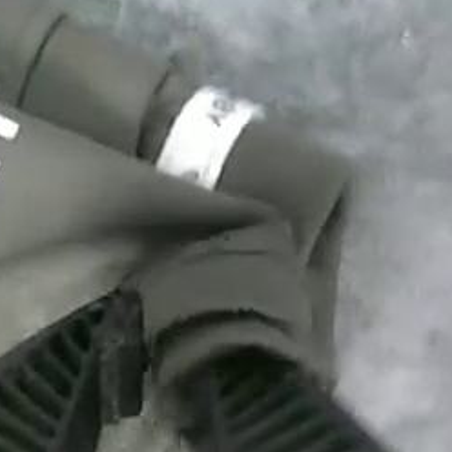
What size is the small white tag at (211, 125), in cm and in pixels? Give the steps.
Real size ≈ 1.5 cm
Edges: (180, 176), (231, 95)
Size in pixels = √((231 - 180)² + (176 - 95)²) = 96 px
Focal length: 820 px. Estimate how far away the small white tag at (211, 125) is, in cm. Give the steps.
Depth = focal length · real size / size in pixels = 820 · 1.5 / 96 = 12.8 cm
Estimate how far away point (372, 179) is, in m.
0.15
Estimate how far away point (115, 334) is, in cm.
11.9
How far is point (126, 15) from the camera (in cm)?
14.3
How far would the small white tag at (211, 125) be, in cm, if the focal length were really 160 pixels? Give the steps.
Depth = focal length · real size / size in pixels = 160 · 1.5 / 96 = 2.5 cm
